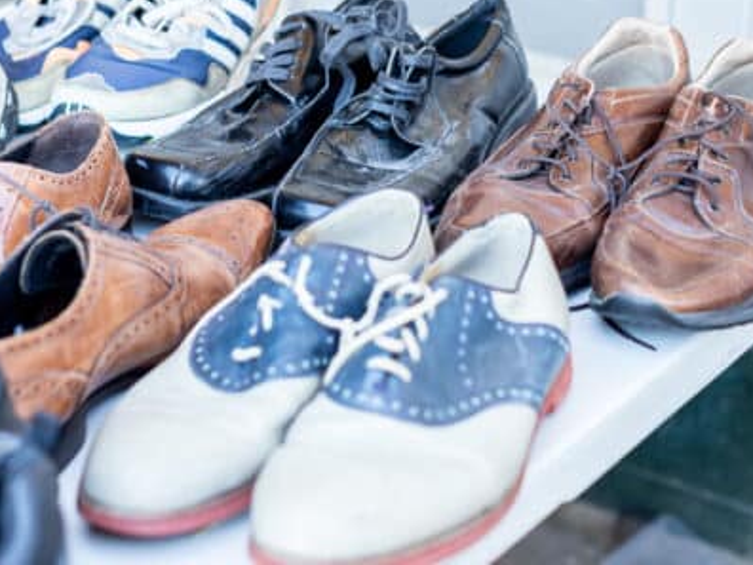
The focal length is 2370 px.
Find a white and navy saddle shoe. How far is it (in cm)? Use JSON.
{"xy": [248, 373], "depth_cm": 132.4}
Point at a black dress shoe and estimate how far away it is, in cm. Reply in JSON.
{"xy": [269, 109], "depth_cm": 171.1}
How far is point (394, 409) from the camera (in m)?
1.29
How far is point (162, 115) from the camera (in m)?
1.79
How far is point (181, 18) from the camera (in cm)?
185.2
